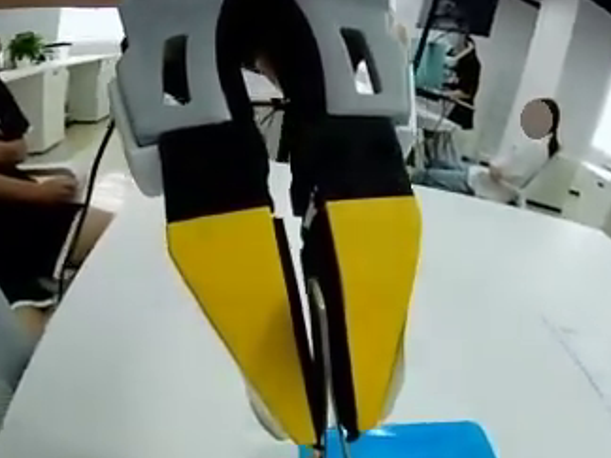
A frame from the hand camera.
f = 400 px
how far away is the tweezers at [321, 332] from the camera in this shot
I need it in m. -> 0.08 meters
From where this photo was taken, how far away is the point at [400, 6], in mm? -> 3814 millimeters
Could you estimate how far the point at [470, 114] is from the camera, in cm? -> 253 centimeters
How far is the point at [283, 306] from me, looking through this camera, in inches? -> 3 inches
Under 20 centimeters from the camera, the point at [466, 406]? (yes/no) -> no
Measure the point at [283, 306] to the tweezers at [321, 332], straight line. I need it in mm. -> 11 millimeters
